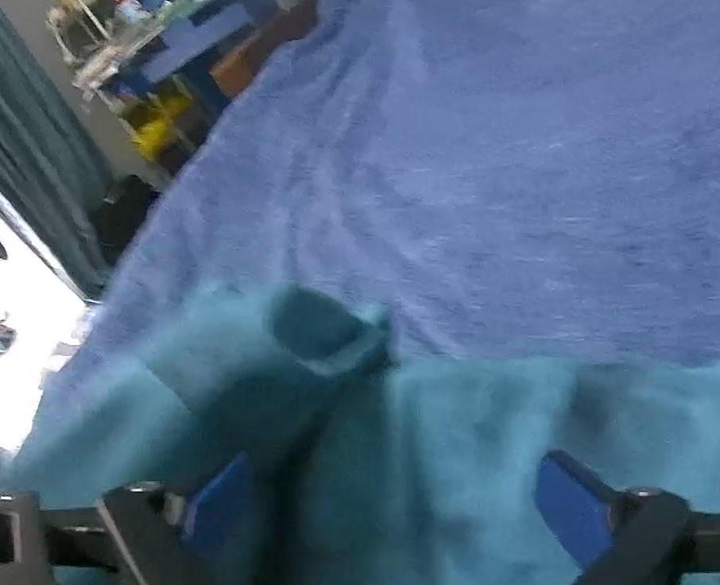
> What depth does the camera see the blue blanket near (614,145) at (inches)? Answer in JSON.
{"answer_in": 20.4}
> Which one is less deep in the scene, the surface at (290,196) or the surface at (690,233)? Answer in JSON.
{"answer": "surface at (690,233)"}
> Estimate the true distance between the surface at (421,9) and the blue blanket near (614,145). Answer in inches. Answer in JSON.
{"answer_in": 34.6}
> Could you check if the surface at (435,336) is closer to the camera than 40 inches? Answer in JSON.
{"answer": true}
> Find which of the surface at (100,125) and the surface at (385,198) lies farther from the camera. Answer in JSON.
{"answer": "surface at (100,125)"}
